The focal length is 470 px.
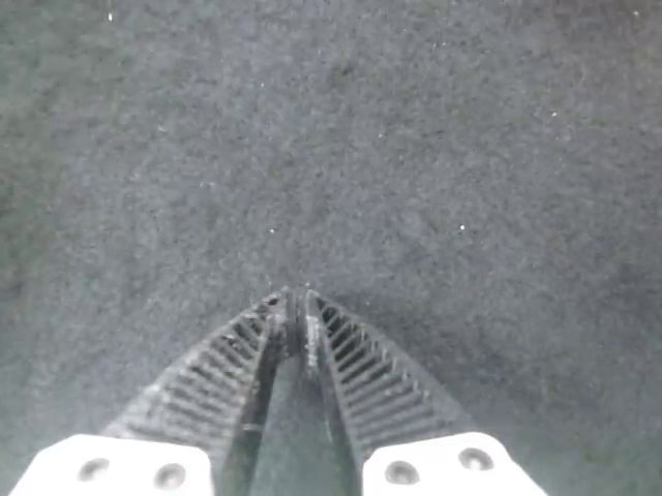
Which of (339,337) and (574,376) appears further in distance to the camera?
(574,376)

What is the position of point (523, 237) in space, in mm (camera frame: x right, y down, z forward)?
(60, -1, 142)

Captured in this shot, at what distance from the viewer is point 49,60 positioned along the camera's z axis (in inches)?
6.12

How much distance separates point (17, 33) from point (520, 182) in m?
0.171

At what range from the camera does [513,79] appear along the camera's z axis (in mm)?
155

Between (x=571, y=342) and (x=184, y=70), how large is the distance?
0.483 feet

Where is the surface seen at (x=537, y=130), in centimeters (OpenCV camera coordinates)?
(6.9, -3.6, 15.3)

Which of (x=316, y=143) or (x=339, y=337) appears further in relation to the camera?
(x=316, y=143)

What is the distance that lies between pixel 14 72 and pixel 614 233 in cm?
20.2

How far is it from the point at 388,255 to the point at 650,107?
3.96 inches

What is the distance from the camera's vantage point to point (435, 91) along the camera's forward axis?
155 mm

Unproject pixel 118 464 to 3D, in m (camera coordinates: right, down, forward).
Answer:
(-0.033, 0.035, 0.074)

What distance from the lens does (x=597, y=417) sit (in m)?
0.135

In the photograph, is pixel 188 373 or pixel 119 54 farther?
pixel 119 54

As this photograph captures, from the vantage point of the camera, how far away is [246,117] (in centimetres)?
14.8

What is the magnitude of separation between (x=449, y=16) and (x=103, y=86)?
0.116 m

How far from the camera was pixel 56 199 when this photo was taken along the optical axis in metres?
0.144

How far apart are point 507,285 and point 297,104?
0.086 m

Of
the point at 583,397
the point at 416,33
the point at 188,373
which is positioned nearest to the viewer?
the point at 188,373

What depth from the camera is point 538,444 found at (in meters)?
0.134

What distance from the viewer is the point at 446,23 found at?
15.6 cm

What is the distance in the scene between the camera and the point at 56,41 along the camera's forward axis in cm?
15.6

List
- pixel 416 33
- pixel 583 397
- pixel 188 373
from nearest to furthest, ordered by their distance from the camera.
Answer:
pixel 188 373
pixel 583 397
pixel 416 33
